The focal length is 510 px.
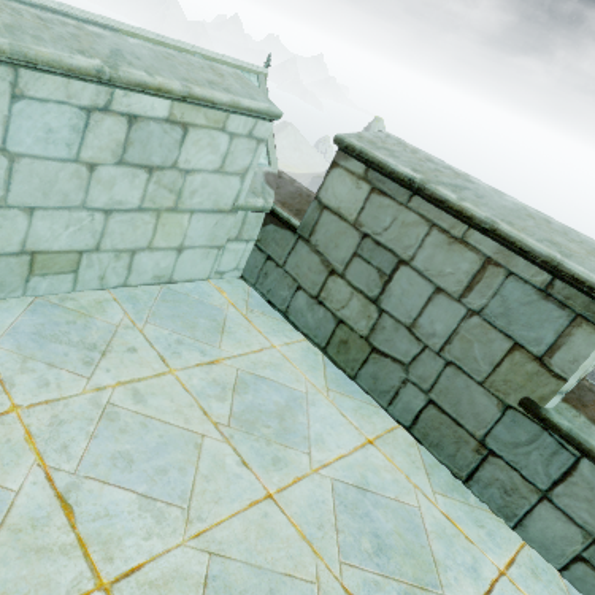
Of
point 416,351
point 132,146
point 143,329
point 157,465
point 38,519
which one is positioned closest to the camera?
point 38,519

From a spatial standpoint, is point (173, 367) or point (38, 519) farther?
point (173, 367)

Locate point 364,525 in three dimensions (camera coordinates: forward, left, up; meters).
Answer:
(3.08, -0.37, -1.33)

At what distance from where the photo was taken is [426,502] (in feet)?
11.5

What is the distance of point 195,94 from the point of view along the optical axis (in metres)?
3.38

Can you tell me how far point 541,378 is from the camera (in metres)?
3.42

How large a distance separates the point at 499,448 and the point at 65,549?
2.78 m

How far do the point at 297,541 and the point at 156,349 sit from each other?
1.58 metres

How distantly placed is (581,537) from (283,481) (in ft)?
6.16

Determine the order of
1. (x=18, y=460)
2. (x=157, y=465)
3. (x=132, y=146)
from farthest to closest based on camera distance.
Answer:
1. (x=132, y=146)
2. (x=157, y=465)
3. (x=18, y=460)

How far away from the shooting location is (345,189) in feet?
13.7

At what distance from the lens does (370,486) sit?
11.1 feet

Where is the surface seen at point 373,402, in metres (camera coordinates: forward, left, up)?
(4.21, -0.59, -0.83)

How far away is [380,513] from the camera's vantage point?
322 centimetres

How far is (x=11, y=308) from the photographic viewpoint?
3256 millimetres

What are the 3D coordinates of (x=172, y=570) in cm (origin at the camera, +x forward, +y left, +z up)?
(232, 59, -125)

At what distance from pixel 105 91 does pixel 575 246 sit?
3.13m

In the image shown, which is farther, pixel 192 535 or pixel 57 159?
pixel 57 159

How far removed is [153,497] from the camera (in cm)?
258

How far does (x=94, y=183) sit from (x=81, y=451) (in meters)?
1.73

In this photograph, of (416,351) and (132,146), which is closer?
(132,146)

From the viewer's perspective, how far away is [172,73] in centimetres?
335

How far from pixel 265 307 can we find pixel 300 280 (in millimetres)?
455
